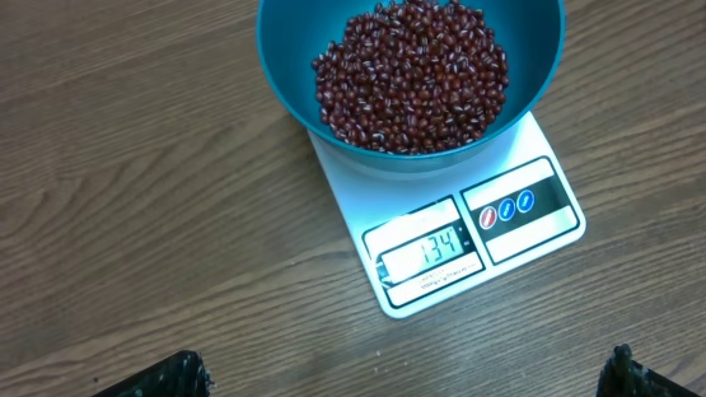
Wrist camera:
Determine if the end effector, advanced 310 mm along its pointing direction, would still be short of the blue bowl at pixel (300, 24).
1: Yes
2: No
2
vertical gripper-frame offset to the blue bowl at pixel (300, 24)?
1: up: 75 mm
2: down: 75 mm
1
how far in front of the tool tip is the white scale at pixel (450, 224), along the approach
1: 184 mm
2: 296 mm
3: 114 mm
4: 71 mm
1
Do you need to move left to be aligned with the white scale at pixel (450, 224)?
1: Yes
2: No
2
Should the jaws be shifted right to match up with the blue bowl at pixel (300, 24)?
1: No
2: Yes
1
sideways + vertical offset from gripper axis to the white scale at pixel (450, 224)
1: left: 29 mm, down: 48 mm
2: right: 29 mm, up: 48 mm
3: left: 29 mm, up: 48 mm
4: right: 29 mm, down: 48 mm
4
